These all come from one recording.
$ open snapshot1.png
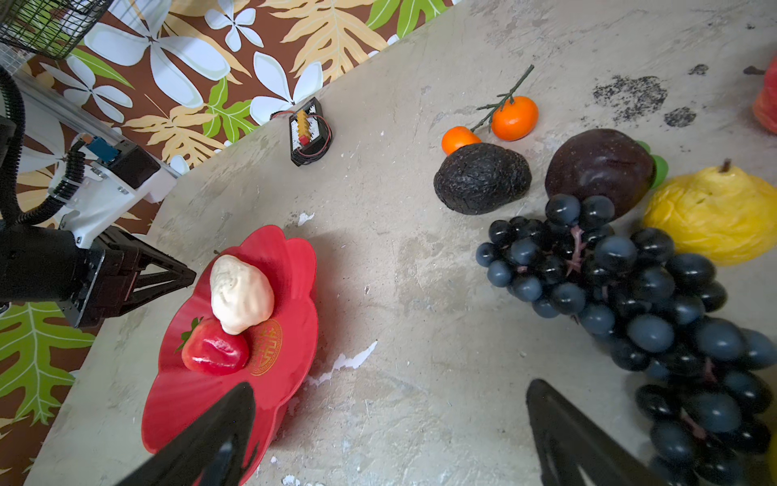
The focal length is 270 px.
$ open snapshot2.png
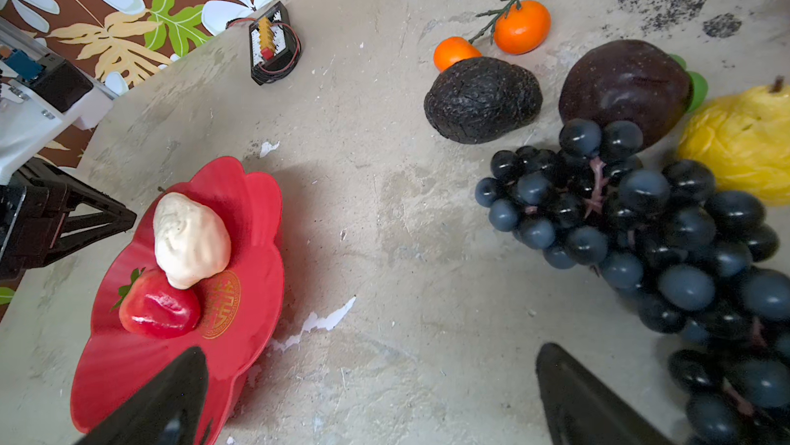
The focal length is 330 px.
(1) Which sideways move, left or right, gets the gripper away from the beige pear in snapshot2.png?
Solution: right
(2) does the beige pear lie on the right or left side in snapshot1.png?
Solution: left
